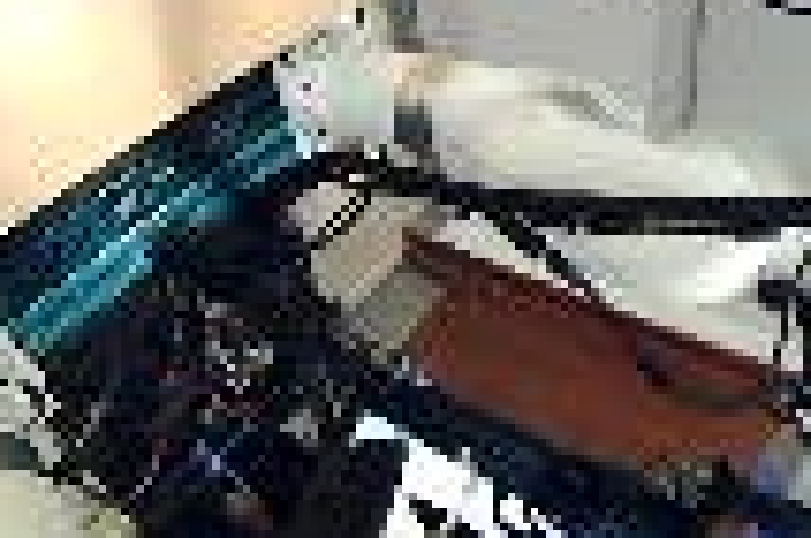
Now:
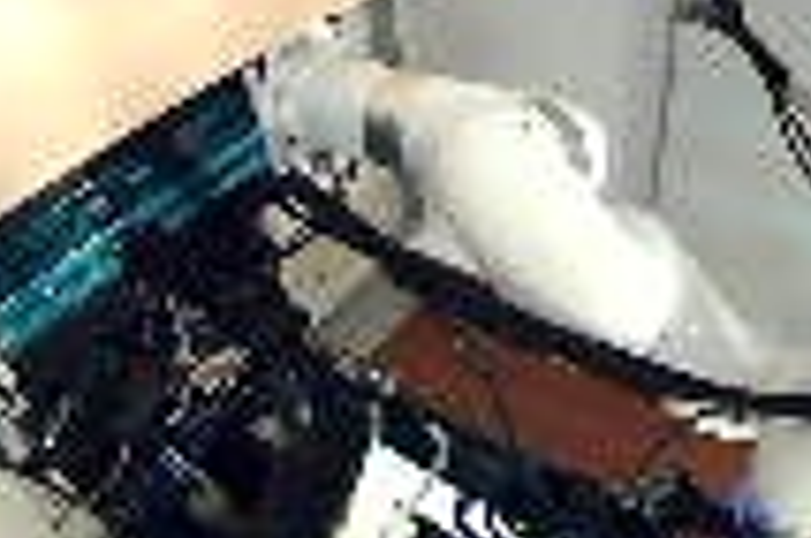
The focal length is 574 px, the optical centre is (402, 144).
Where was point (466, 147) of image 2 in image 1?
[498, 135]
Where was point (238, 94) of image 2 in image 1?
[266, 86]
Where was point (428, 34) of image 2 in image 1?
[451, 19]
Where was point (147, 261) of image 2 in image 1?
[176, 257]
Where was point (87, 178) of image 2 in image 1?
[111, 177]
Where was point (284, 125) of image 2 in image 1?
[313, 116]
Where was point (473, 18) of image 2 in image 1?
[493, 1]
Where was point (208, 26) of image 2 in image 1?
[232, 24]
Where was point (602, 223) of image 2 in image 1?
moved
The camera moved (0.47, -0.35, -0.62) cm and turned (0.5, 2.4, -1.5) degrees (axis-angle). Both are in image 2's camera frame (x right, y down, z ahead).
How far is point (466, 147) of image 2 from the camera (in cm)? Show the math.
In image 1: (498, 135)
Lens distortion: small
Without the rotation = (498, 135) rotated by (-0.5, -2.4, 1.5) degrees = (474, 142)
Parallax in x = 474 - 466 = 8 px, too small to triangulate
Depth by eye ~ 39.3 cm
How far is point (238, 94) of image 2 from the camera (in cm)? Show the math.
In image 1: (266, 86)
Lens distortion: small
Without the rotation = (266, 86) rotated by (-0.5, -2.4, 1.5) degrees = (242, 87)
Parallax in y = 87 - 94 = -7 px, too small to triangulate
Depth by eye ~ 54.3 cm
